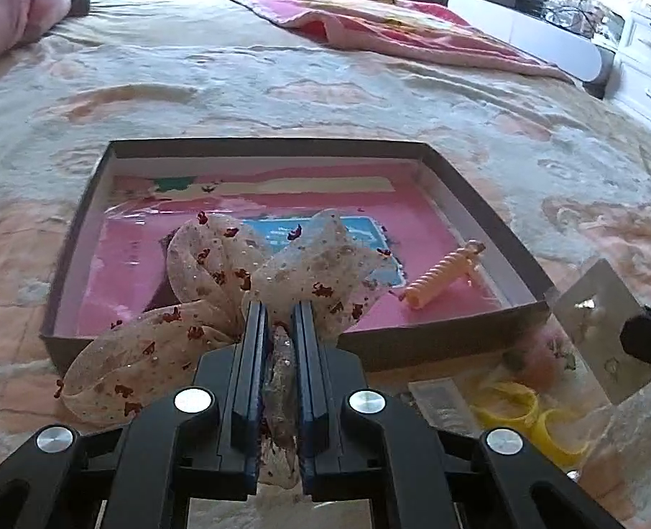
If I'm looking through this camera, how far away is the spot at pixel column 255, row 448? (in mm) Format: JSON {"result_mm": 75}
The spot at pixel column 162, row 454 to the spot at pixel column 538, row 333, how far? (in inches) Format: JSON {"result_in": 9}
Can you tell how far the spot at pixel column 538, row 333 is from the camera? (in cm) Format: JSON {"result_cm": 24}
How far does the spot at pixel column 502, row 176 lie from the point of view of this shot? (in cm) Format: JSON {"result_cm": 48}
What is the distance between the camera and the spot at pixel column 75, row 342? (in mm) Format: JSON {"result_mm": 181}
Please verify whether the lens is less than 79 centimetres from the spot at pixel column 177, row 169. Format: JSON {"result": true}
